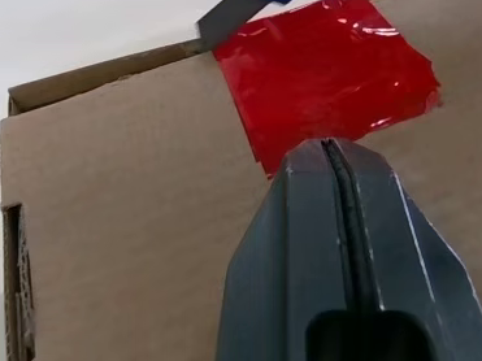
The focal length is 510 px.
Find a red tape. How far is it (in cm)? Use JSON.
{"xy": [320, 70], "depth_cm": 12.8}
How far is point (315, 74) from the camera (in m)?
0.13
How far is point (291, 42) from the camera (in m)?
0.14
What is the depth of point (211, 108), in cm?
12.2
